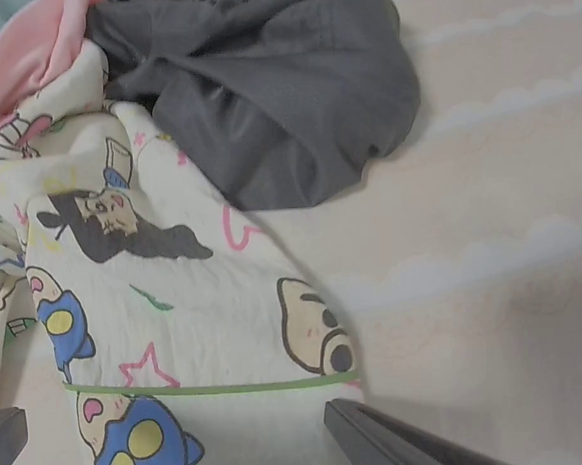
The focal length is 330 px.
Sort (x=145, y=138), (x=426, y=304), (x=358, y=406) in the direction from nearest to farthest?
(x=358, y=406)
(x=426, y=304)
(x=145, y=138)

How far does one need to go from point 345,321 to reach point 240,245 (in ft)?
0.16

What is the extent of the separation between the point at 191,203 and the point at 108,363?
2.97 inches

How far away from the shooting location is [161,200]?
141mm

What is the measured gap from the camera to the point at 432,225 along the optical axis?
0.454 feet

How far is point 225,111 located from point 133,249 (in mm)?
69

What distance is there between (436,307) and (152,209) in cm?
12.3

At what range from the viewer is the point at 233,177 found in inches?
5.55

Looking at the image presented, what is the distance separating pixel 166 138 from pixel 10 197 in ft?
0.26

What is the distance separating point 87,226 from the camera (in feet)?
0.35

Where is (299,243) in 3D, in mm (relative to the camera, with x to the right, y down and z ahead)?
(4, 5, 144)

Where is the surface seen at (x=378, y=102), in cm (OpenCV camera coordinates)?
(3.8, -5.2, 13.5)

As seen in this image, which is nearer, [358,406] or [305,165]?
[358,406]

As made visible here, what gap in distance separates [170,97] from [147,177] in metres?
0.04

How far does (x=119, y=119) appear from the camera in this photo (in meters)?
0.15

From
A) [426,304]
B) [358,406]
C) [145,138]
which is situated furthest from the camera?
[145,138]

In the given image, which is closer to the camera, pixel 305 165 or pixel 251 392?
pixel 251 392

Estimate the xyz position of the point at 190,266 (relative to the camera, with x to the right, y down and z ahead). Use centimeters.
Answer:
(-3.6, 1.3, 11.7)

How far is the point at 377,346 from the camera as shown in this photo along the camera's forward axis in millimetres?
116

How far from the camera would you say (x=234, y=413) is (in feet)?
0.34

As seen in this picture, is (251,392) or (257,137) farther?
(257,137)

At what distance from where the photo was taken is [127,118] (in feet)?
0.49

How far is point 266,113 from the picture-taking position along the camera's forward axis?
0.420 feet
